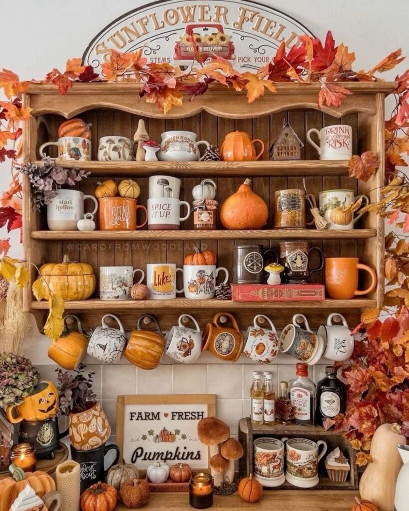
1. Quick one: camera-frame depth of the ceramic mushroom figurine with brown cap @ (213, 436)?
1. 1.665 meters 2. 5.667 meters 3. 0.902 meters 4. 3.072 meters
1
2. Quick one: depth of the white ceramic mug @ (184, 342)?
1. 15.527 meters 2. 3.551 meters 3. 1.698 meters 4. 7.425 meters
3
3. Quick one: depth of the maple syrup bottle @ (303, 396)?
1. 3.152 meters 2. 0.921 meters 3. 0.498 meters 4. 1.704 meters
4
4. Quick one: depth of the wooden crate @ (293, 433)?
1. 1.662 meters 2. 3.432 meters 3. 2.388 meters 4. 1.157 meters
1
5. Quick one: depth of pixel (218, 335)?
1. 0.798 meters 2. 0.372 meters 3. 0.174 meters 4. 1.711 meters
4
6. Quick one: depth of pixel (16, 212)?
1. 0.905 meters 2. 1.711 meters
2
